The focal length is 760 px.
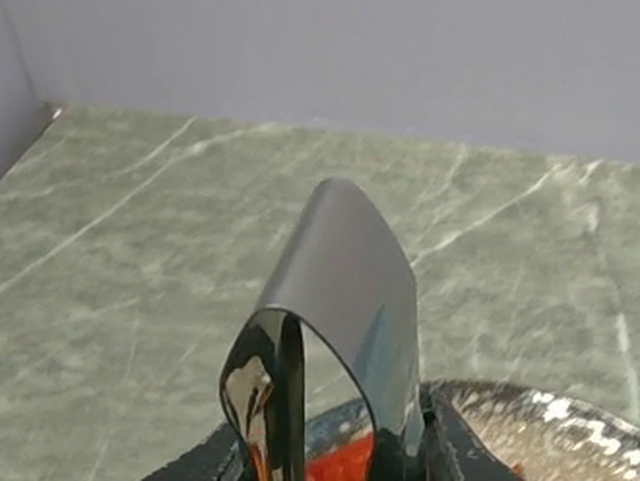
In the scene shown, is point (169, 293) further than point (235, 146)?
No

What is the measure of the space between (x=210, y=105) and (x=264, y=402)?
22.22 inches

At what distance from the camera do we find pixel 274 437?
0.112 m

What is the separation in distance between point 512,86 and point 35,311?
37.1 centimetres

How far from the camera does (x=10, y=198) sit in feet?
1.933

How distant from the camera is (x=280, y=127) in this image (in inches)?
25.21

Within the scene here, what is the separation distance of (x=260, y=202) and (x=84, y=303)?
0.471 ft

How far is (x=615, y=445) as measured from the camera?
370mm

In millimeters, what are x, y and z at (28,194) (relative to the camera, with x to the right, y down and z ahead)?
(-216, -32, 590)

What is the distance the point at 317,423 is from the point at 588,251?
234 mm

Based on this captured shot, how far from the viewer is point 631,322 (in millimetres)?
453

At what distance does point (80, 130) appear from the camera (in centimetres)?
65.3

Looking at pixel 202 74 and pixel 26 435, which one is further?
pixel 202 74

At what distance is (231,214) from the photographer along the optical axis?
55.7 cm

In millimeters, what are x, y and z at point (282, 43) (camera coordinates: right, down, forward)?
(-28, -150, 606)

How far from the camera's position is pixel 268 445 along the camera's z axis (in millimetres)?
109

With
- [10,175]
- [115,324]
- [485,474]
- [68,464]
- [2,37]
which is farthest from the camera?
[2,37]

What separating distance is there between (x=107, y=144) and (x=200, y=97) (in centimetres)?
8.5

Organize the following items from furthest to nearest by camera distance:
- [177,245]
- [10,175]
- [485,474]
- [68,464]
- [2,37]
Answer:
1. [2,37]
2. [10,175]
3. [177,245]
4. [68,464]
5. [485,474]

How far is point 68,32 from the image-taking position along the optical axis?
655mm

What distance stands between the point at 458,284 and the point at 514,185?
116 millimetres

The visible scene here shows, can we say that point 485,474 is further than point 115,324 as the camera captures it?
No

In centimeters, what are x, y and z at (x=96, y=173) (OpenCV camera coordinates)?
(-17.1, -5.0, 60.7)
